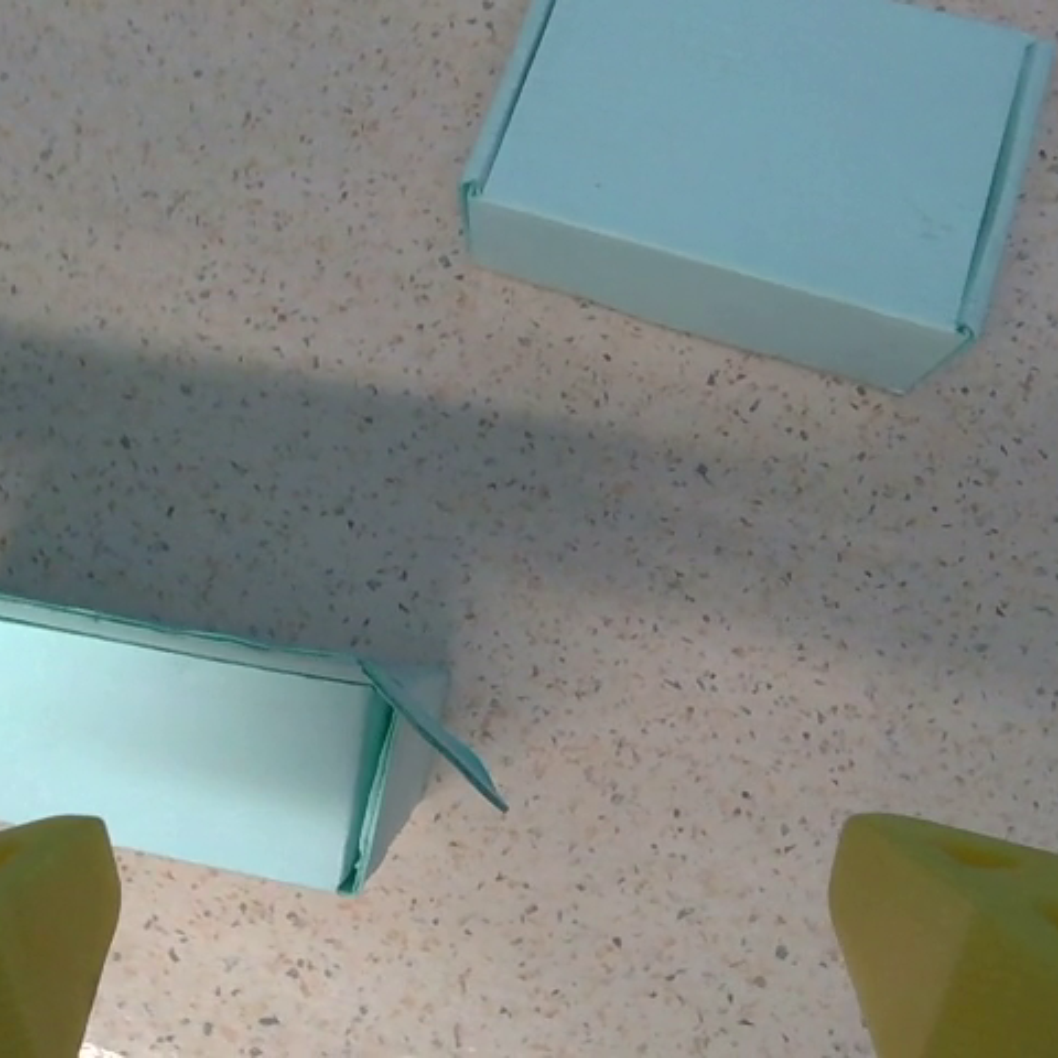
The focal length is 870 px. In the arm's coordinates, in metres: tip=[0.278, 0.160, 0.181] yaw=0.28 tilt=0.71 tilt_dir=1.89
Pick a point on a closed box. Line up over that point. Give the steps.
Closed box: pixel (754, 177)
Going straight down, the gripper lands at: (493, 794)
Error right in the image: about 0.080 m
Error up in the image: about 0.174 m
Image right, in the arm's axes = (cos(yaw), sin(yaw)) = (cos(0.28), sin(0.28)) = (0.961, 0.276)
Image up, in the arm's axes = (-sin(yaw), cos(yaw)) = (-0.276, 0.961)
Move = error right * image right + error up * image up = 0.080 * (0.961, 0.276) + 0.174 * (-0.276, 0.961) = (0.029, 0.189) m
Goal = tip + move = (0.278, 0.160) + (0.029, 0.189) = (0.307, 0.349) m
Distance to move = sqrt(0.029^2 + 0.189^2) = 0.191 m
Lined up before moving (within 0.02 m)? 0.191 >= 0.02, so no
